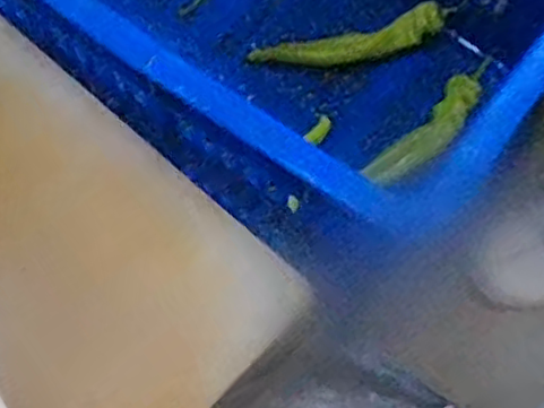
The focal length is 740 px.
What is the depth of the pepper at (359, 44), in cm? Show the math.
Opposite edges: (249, 62), (445, 8)
True size ≈ 22.5 cm
Size in pixels = sqrt((445 - 249)^2 + (62 - 8)^2) = 203 px
Depth = focal length * true size / size in pixels = 740 * 22.5 / 203 = 82.0 cm
